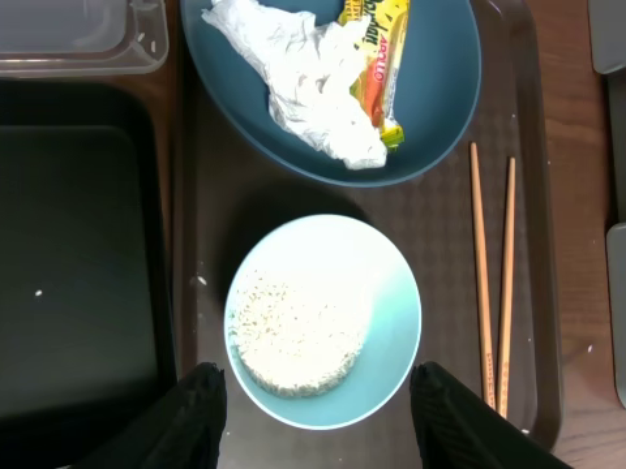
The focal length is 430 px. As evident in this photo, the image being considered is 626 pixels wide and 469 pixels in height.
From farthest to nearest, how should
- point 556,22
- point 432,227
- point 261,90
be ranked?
point 556,22 → point 432,227 → point 261,90

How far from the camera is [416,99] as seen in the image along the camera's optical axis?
1.023 ft

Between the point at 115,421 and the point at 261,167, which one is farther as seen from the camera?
the point at 261,167

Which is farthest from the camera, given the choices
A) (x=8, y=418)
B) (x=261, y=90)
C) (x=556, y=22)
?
(x=556, y=22)

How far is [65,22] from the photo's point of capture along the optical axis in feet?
0.804

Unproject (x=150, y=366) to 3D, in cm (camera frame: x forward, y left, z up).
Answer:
(24.6, 9.5, -7.7)

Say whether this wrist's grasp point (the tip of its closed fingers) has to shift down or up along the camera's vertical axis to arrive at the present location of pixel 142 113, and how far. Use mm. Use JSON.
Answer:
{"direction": "up", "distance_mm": 100}

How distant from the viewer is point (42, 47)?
23.9cm

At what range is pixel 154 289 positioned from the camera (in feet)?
0.825

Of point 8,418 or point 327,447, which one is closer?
point 8,418

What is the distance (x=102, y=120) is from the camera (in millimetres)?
245

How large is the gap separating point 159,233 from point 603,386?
0.397 metres

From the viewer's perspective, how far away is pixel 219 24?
0.262 meters

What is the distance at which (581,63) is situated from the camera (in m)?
0.408

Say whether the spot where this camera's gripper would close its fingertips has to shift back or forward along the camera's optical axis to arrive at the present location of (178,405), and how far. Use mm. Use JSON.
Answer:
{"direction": "back", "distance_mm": 24}

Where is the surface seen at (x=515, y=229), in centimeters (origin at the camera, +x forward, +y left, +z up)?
(35.5, -17.1, 0.4)

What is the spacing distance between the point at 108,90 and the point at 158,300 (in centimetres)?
11.9

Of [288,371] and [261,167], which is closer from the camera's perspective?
[288,371]

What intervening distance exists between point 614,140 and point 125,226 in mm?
434

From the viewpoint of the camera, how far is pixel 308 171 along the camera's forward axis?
9.75 inches

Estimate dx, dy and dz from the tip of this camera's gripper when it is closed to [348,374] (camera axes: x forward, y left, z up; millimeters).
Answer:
(178, -24, -57)

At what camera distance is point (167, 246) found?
0.833 ft

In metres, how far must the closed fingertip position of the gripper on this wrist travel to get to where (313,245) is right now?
0.173

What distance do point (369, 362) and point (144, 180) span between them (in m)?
0.180

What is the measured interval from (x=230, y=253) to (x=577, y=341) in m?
0.313

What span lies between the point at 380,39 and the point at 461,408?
0.935ft

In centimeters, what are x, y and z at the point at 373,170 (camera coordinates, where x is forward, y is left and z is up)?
(27.5, -3.9, 4.2)
